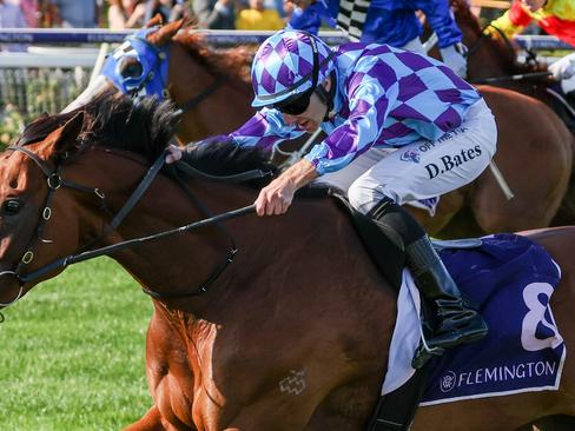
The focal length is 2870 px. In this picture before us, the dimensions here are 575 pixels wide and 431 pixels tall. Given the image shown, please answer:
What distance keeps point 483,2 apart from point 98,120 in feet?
43.9

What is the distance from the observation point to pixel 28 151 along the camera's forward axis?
8.38 metres

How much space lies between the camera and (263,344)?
8.50 metres

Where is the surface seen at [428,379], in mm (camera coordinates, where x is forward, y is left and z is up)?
(9065, -444, -518)

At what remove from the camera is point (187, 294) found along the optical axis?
8.66 m

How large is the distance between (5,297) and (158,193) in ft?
2.30

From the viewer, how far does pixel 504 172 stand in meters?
15.3

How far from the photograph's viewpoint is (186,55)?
665 inches

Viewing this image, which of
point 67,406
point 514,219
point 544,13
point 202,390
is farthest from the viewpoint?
point 544,13

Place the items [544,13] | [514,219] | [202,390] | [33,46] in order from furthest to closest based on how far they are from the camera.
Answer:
1. [33,46]
2. [544,13]
3. [514,219]
4. [202,390]

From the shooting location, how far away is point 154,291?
8.73m

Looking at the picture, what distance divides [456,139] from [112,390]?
4.14 meters

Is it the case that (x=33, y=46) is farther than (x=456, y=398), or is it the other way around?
(x=33, y=46)

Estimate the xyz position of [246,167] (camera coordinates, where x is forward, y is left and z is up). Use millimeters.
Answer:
(9195, 130, 153)

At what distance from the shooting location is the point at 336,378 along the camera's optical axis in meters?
8.72

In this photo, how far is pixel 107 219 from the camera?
857 centimetres

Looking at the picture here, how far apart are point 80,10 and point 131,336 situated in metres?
17.2

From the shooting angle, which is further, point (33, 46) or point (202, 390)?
point (33, 46)

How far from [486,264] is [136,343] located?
6305 millimetres

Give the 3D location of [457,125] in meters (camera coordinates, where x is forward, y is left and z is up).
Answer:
(9.81, -0.58, 0.31)

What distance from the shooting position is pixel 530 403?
932 centimetres

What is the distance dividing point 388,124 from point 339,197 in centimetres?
42

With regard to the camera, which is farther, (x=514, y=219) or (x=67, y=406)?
(x=514, y=219)
